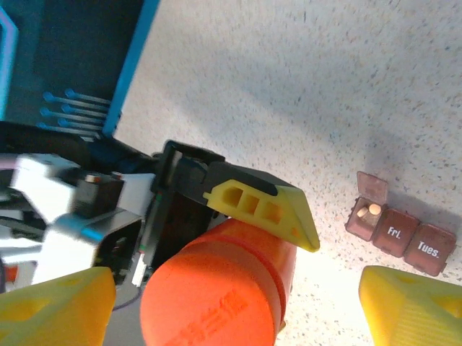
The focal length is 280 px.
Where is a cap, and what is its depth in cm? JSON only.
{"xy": [212, 295], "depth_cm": 9.5}
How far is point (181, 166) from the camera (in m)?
0.163
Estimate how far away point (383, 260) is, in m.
0.281
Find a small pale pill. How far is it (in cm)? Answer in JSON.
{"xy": [374, 208], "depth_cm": 26.8}
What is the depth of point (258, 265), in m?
0.102
